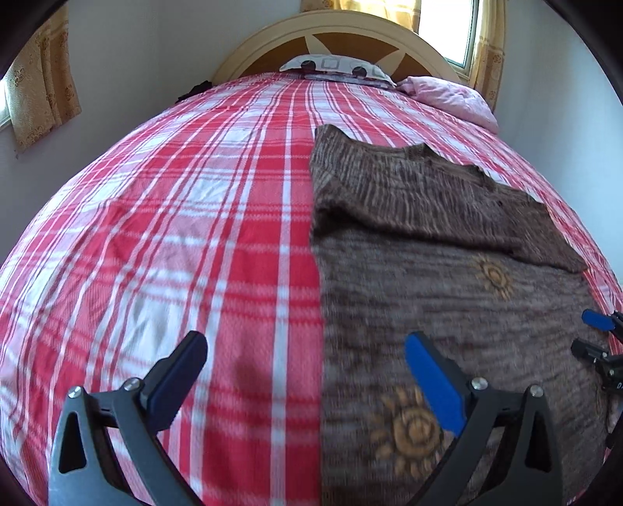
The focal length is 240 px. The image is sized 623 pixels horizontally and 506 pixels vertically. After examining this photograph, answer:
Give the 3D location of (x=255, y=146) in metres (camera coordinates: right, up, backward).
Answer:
(-0.069, 0.167, -0.302)

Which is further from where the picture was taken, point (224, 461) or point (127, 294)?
point (127, 294)

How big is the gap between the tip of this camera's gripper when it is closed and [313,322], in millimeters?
8

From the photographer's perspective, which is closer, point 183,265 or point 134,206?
point 183,265

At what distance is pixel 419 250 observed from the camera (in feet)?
0.578

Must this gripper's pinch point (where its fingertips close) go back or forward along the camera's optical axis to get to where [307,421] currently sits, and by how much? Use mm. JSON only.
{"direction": "back", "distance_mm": 32}

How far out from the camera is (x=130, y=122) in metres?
1.027

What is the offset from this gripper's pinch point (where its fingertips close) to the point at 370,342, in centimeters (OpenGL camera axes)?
(3.7, -0.8, 0.6)

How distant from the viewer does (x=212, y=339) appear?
12.3 cm

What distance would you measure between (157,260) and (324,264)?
0.413 feet

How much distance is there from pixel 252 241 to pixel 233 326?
73mm

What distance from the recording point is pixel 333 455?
84mm

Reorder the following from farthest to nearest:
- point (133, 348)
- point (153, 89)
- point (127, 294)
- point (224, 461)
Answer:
point (153, 89)
point (127, 294)
point (133, 348)
point (224, 461)

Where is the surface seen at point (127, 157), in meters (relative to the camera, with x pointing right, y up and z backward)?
(-0.300, 0.183, -0.290)

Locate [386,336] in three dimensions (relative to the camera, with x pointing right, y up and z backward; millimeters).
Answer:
(47, -41, -127)

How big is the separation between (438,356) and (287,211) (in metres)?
0.167

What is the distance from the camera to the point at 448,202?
22.9 cm

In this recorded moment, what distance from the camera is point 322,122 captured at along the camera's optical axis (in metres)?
0.377

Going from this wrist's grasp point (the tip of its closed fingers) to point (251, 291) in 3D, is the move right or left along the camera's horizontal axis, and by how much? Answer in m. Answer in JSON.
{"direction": "left", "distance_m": 0.033}

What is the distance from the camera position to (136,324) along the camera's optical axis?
12.1cm

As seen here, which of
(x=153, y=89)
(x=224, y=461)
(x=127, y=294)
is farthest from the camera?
(x=153, y=89)

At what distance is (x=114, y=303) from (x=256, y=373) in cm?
11.5

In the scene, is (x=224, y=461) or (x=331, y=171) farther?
(x=331, y=171)

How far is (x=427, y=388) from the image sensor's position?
77 mm

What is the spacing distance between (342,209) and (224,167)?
0.166 m

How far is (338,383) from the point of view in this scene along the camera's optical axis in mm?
109

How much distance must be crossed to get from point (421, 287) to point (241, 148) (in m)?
0.287
